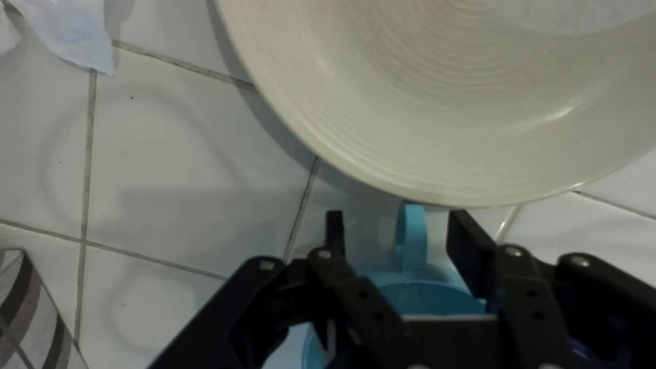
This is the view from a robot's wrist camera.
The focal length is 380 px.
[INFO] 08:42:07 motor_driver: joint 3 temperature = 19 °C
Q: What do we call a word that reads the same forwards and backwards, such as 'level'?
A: It is called a palindrome.
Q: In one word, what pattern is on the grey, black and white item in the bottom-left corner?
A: Stripes
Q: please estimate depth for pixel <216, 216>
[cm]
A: 20.6 cm
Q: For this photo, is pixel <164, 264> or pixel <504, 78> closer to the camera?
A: pixel <504, 78>
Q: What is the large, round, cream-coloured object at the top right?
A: A plate
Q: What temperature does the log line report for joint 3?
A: 19 °C
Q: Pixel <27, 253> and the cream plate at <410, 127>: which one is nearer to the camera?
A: the cream plate at <410, 127>
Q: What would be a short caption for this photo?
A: Gripper over a blue cup beside a plate
